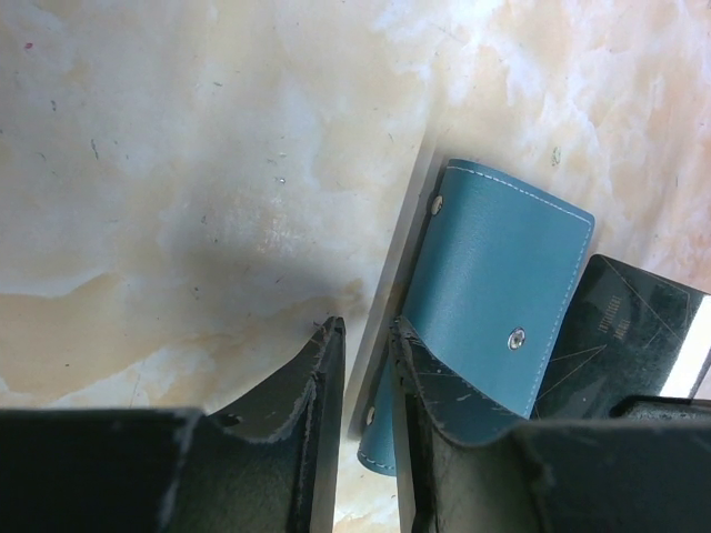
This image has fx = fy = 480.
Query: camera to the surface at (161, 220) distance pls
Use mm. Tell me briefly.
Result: That's 117 mm.
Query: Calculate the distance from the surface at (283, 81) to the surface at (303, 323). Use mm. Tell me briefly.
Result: Roughly 69 mm in a straight line.
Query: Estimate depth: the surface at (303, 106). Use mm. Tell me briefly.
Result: Somewhere near 129 mm.
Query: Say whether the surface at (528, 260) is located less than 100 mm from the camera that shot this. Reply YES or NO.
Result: NO
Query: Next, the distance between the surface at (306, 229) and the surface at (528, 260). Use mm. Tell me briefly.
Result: I'd say 77 mm.
